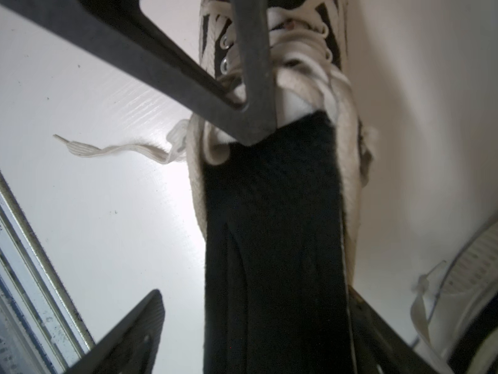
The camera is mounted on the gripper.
For alignment with the shoe at pixel (489, 266), what lateral step should the arm take (centimetres)?
Answer:
right: 15.7 cm
How far away along the pointing direction is the shoe at pixel (489, 266) from the gripper fingertips (centimetres)?
Answer:
3.7 cm
